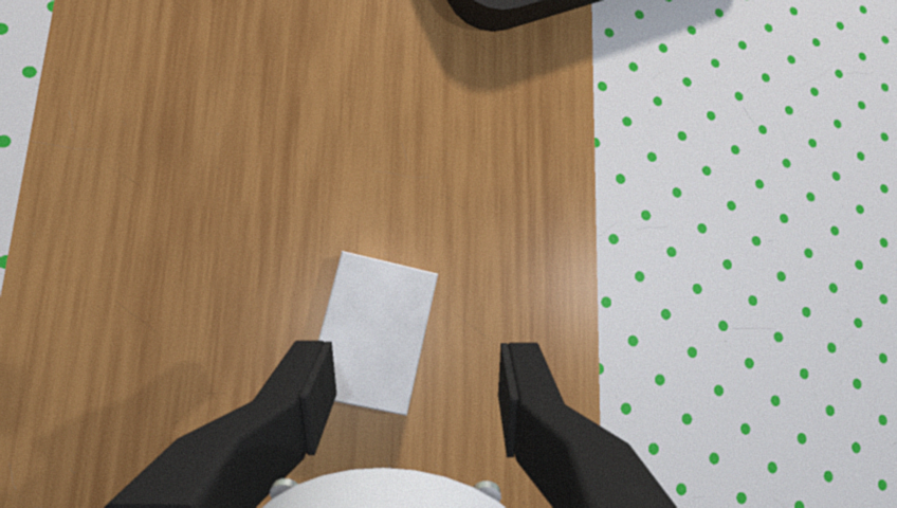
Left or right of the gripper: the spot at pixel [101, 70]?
left
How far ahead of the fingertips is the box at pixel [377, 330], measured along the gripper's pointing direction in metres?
~0.091 meters
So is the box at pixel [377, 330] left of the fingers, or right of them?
left
